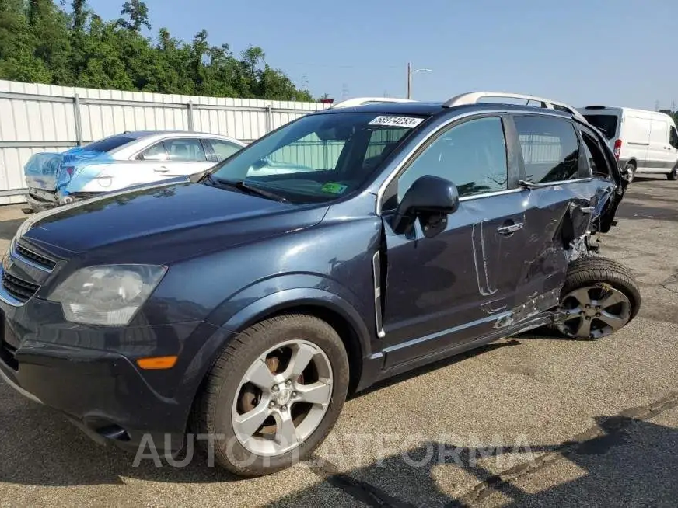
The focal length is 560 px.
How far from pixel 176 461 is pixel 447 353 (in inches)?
63.9

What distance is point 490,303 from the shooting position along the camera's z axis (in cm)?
344

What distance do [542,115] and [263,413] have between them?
9.61ft

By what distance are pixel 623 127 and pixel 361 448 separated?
17.5 metres

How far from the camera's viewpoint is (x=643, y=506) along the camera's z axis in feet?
8.11

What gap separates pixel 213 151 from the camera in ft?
29.5

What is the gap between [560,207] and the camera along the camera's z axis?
12.7 ft

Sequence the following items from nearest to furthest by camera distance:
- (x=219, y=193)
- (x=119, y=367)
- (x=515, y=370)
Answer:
1. (x=119, y=367)
2. (x=219, y=193)
3. (x=515, y=370)

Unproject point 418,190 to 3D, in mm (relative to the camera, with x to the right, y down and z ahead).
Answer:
(401, -319, 2804)

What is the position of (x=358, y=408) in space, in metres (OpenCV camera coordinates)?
(0.12, 0.91, 3.25)

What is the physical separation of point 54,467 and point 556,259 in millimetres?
3317

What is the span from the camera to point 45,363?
2.22m

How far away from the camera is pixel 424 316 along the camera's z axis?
308cm

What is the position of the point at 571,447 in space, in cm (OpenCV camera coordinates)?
(122, 101, 293)

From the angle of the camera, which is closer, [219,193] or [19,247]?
[19,247]

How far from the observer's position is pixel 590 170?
4409 mm

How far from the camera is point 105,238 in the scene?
242 centimetres

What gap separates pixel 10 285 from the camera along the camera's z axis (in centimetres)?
258

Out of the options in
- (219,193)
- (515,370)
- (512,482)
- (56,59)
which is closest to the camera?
(512,482)

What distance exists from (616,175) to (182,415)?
4112 millimetres

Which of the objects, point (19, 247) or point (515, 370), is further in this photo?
point (515, 370)

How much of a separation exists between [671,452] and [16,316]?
3246 mm

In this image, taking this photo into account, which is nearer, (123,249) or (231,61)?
(123,249)
